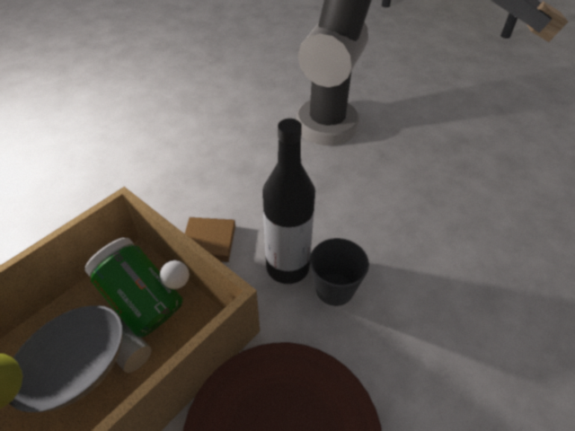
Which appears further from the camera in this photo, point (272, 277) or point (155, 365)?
point (272, 277)

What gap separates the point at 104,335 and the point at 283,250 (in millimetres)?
283

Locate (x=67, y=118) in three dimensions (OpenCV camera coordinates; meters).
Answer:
(-0.513, -0.226, 1.042)

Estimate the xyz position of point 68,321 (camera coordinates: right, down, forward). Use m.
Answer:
(-0.318, 0.153, 0.648)

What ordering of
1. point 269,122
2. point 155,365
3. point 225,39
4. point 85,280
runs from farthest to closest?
1. point 225,39
2. point 269,122
3. point 85,280
4. point 155,365

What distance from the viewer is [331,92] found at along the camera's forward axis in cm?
91.4

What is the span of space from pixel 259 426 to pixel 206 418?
0.072 meters

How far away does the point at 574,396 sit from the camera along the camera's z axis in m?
0.632

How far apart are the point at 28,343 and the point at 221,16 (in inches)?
43.93

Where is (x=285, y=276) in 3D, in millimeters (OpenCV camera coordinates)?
(-4, 99, 732)

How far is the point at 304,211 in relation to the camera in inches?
24.42

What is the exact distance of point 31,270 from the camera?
0.660 m

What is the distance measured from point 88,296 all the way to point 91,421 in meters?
0.202

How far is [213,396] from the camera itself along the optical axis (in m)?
0.614

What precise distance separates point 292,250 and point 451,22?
3.500 ft

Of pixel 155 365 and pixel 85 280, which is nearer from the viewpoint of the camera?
pixel 155 365

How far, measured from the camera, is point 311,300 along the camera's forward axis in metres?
0.730

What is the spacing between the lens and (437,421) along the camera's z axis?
608 mm

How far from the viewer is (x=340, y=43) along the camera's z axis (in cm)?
80.8

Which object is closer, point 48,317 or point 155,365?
point 155,365

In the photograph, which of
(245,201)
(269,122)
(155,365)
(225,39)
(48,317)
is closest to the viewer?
(155,365)

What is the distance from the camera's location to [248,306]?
610 mm

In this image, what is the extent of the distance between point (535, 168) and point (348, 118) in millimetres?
408
